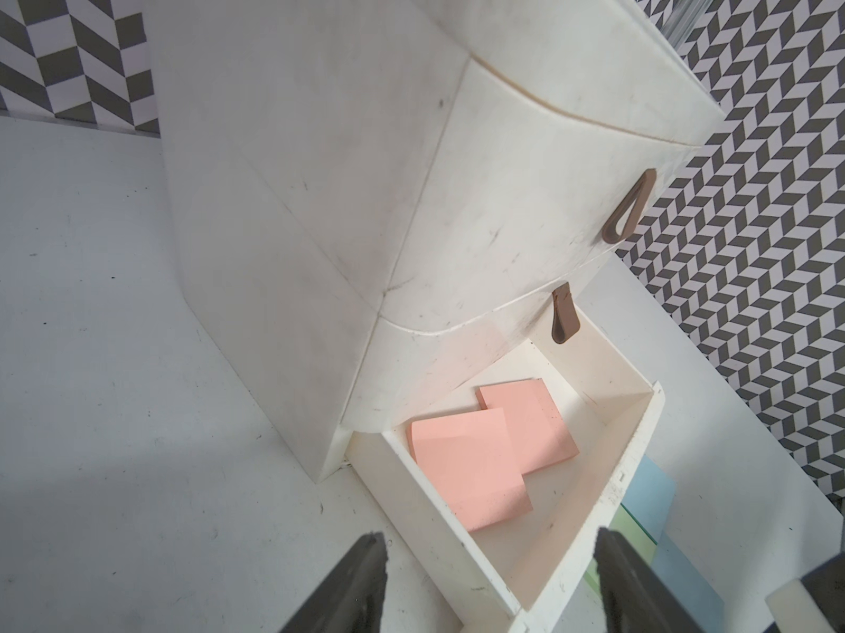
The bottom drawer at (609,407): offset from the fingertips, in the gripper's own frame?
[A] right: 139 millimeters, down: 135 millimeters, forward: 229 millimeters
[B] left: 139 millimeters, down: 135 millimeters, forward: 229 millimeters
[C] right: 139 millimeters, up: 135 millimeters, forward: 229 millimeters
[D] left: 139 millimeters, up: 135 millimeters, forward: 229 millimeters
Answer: A
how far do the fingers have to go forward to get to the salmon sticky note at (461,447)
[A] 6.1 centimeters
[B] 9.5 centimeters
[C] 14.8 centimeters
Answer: C
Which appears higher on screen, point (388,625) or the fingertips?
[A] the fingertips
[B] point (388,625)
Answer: A
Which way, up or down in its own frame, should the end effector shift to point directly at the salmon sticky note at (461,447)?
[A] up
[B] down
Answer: B
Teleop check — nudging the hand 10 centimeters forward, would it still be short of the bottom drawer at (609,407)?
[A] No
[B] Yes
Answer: B
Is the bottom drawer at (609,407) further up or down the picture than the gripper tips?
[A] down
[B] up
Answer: B
